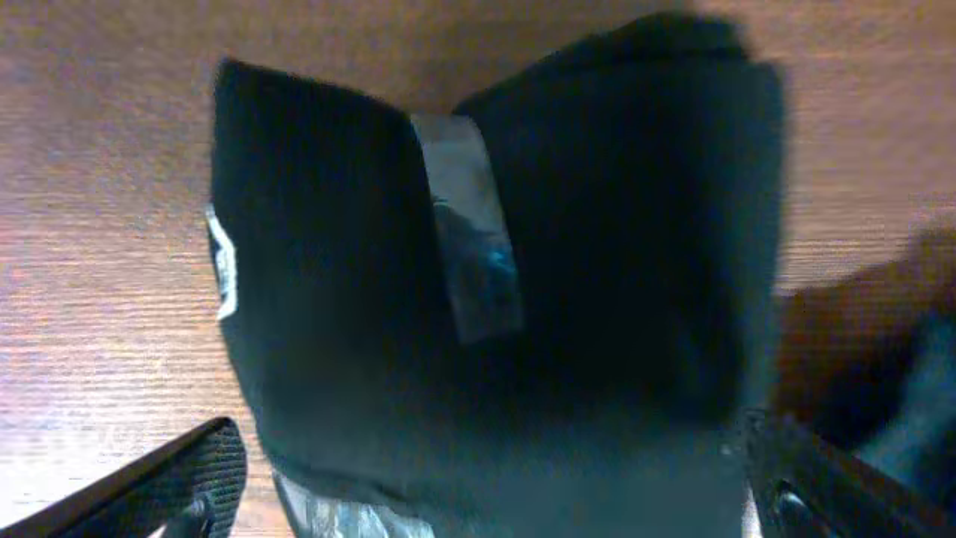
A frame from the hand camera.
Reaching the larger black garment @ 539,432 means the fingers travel 0.5 inches right, 0.2 inches up and 0.0 inches back.
